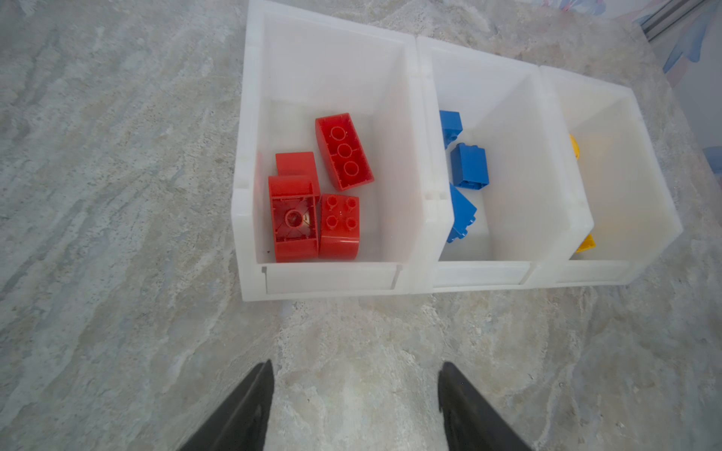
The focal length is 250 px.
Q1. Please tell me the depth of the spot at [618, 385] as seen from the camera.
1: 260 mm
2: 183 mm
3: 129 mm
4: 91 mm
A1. 1

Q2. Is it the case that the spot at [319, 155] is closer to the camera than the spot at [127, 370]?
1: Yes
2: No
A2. 2

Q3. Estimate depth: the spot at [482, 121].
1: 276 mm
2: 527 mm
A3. 1

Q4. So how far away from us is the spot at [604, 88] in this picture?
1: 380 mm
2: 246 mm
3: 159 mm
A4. 2

